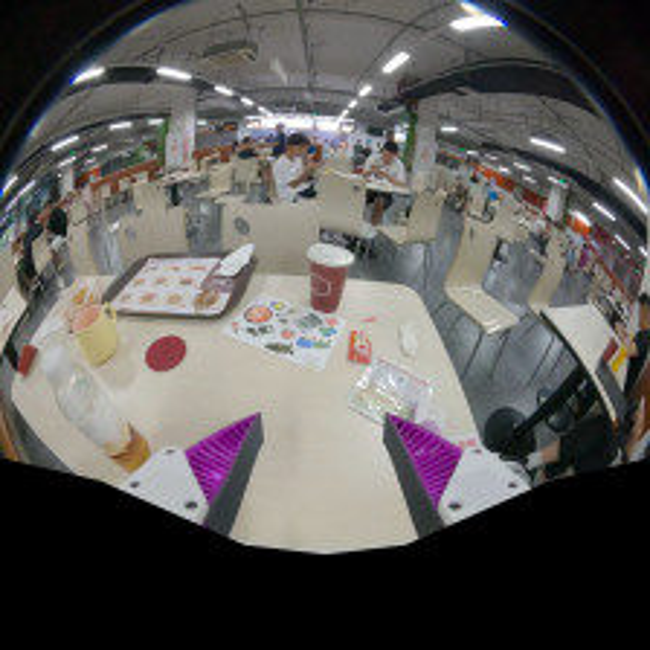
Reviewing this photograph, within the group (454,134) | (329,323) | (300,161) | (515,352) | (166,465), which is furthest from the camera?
(454,134)

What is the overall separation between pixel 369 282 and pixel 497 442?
3.852 feet

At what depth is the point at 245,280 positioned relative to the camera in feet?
1.836

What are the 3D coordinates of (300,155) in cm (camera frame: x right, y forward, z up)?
(-25.4, 214.6, 171.1)

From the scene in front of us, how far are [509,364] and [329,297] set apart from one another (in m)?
1.791

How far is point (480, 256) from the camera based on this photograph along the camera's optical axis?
128.2 centimetres

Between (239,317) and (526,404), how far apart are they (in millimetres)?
1826

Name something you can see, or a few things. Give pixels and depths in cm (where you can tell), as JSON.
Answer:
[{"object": "clear plastic bottle", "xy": [85, 407]}, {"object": "red lid", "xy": [166, 352], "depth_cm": 40.8}, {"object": "red paper cup", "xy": [329, 277], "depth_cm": 48.2}, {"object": "beige table", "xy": [291, 407], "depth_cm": 36.3}, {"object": "person", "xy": [387, 169], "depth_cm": 235.3}, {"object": "clear plastic bag", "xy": [390, 390]}]

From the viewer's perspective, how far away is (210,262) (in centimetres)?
65.9

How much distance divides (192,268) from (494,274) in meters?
3.602

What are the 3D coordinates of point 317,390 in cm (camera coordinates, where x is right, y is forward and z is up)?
(-1.2, 39.3, -10.4)

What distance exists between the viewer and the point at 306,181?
2.284m

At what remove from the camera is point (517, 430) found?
97.9 cm

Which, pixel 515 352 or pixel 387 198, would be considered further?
pixel 387 198

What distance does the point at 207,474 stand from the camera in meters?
0.082

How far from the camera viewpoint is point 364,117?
5503 mm

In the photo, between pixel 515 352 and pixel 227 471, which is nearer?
pixel 227 471

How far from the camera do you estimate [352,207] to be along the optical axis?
1.656m
